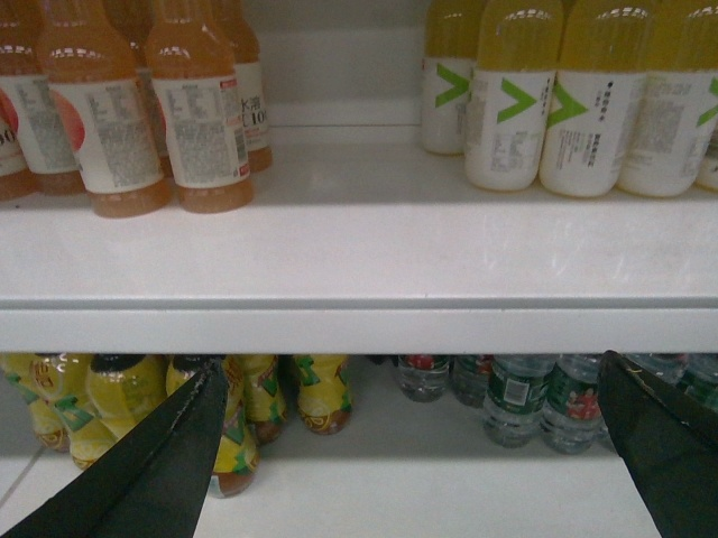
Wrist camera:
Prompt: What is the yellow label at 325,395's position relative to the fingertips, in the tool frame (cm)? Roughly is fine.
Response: 6 centimeters left / 29 centimeters down / 30 centimeters forward

